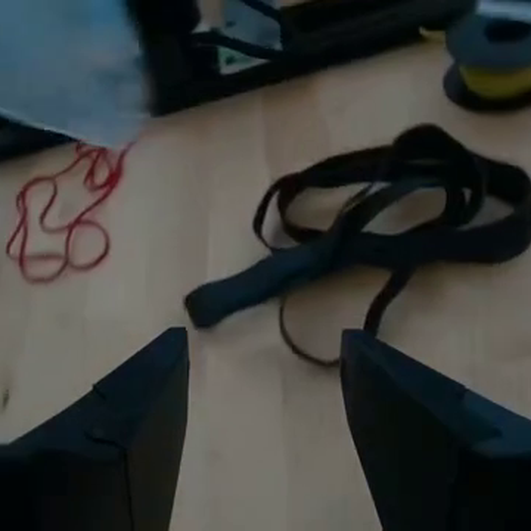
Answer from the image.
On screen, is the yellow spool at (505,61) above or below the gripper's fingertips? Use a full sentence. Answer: The yellow spool at (505,61) appears above the gripper's fingertips in the frame.
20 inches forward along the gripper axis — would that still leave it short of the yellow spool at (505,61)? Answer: no
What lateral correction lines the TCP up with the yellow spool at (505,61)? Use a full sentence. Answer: Centering the tool tip on the yellow spool at (505,61) calls for a sideways translation of 6.3 inches right.
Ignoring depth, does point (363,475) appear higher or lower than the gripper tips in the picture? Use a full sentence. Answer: Point (363,475) is lower in the picture.
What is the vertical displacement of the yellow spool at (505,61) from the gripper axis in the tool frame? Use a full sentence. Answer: The vertical component of the yellow spool at (505,61)'s offset from the gripper axis, in the wrist image, is 2.8 inches up.
